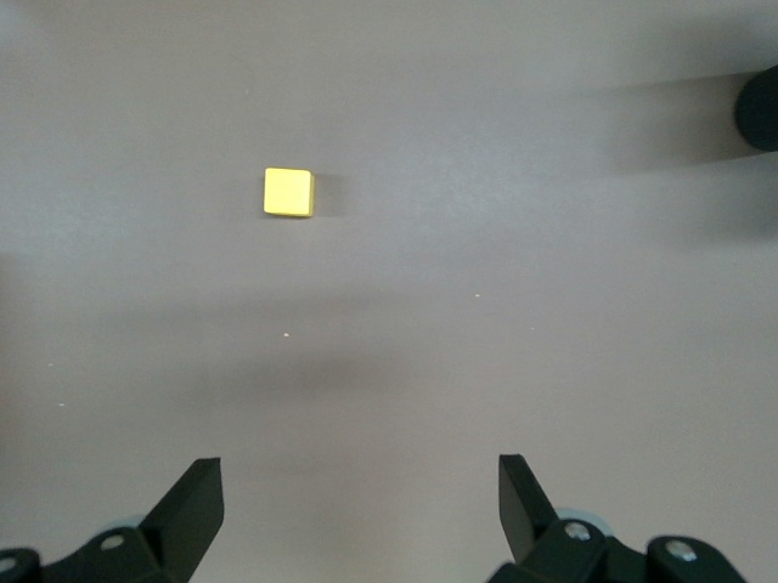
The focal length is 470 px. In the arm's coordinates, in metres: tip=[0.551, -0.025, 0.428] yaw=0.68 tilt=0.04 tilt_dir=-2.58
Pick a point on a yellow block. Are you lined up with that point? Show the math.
Yellow block: at (287, 187)
Spot straight below the gripper: (393, 302)
Error right in the image ≈ -0.115 m
Error up in the image ≈ 0.138 m
Image right, in the arm's axes = (cos(yaw), sin(yaw)) = (cos(0.68), sin(0.68)) = (0.778, 0.629)
Image up, in the arm's axes = (-sin(yaw), cos(yaw)) = (-0.629, 0.778)
Move = error right × image right + error up × image up = -0.115 × (0.778, 0.629) + 0.138 × (-0.629, 0.778) = (-0.176, 0.035) m
Target = tip + move = (0.551, -0.025) + (-0.176, 0.035) = (0.375, 0.010) m
Distance to move = √((-0.176)² + 0.035²) = 0.179 m
Lined up (within 0.02 m)? 0.179 ≥ 0.02, so no
